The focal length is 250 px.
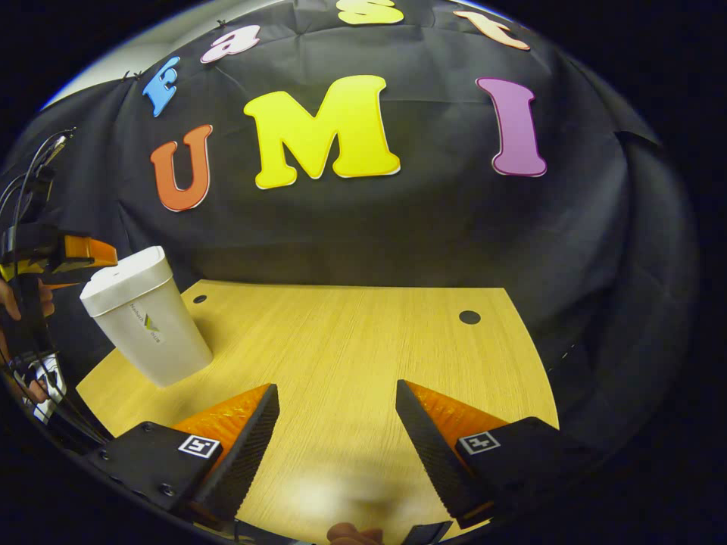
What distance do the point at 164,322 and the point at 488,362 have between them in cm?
64.5

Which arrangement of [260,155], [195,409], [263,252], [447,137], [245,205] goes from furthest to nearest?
[263,252], [245,205], [260,155], [447,137], [195,409]

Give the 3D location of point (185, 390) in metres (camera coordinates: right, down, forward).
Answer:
(-0.372, 0.287, 0.359)

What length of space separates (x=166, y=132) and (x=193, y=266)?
616mm

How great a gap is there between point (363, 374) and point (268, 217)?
49.9 centimetres

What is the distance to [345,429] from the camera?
30.1 cm

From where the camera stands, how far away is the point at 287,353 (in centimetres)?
48.2

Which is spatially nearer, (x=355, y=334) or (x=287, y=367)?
(x=287, y=367)

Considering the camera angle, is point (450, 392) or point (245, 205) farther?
point (245, 205)

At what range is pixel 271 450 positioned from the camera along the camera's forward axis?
26.3 centimetres

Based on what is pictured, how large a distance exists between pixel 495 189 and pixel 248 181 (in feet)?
2.015

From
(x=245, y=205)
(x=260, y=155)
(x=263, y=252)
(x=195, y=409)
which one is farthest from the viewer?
(x=263, y=252)

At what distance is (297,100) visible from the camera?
1.395ft

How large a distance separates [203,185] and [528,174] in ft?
2.922

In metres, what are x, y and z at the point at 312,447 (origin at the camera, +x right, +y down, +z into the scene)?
(-0.068, 0.297, 0.270)

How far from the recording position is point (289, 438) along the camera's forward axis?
285mm

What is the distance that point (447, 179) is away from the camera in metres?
0.483

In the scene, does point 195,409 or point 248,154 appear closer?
point 195,409

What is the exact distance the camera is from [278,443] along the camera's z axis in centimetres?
27.4

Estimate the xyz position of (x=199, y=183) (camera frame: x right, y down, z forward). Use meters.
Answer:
(-0.498, -0.324, 0.587)

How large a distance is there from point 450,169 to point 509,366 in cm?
47.9

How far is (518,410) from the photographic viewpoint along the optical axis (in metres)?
0.295

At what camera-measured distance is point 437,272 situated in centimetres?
65.8
